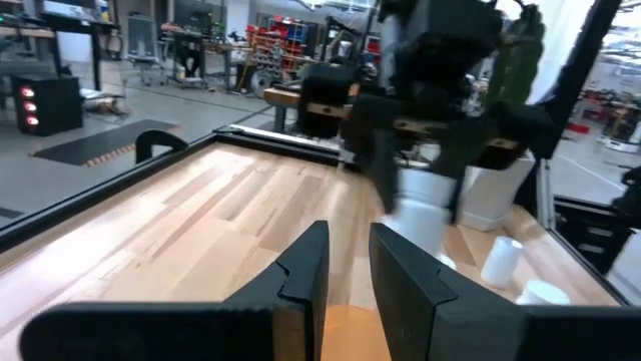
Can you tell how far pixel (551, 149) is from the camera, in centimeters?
~65.7cm
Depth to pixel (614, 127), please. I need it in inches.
~147.8in
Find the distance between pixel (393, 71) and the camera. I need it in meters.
~0.254m
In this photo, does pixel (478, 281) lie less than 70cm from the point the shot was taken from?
Yes
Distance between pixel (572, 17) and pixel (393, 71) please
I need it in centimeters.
~57.2cm
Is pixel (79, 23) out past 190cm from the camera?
Yes
